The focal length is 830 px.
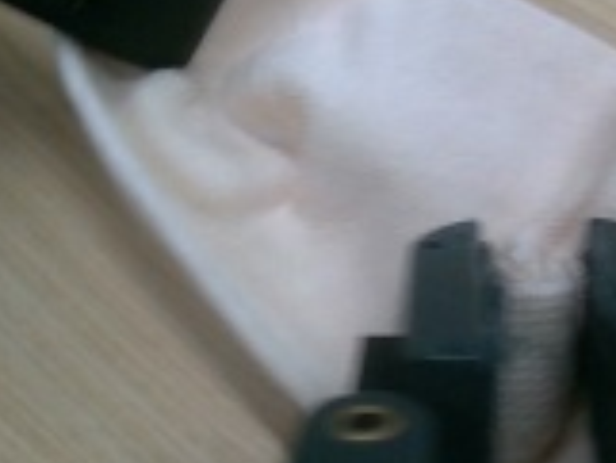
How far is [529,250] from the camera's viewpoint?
0.091 metres

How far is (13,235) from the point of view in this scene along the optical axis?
13.9cm

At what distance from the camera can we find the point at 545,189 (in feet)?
0.324

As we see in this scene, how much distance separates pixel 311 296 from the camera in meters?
0.102

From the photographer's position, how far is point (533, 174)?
0.100 m

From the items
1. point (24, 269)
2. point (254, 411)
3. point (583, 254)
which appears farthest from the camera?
point (24, 269)

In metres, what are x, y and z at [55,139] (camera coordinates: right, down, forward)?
(-0.041, -0.015, 0.149)

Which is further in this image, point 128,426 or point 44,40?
point 44,40

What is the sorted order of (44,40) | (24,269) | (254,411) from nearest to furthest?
1. (254,411)
2. (24,269)
3. (44,40)

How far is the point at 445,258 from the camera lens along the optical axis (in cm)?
8.7

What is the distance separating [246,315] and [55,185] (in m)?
0.052

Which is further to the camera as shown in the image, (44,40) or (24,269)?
(44,40)

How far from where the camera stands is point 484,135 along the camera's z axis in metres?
0.104

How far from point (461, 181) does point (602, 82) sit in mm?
31

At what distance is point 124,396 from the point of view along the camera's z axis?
120 millimetres

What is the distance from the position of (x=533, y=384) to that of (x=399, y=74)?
0.046m

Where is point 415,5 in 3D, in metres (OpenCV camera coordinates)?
(0.016, -0.032, 0.118)

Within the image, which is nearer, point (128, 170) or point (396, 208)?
point (396, 208)

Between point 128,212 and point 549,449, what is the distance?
0.257ft

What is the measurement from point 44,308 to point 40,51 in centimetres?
5.4

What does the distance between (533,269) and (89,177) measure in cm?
8.2

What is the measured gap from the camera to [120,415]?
0.118 meters

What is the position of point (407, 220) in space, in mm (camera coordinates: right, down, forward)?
(12, -1, 100)
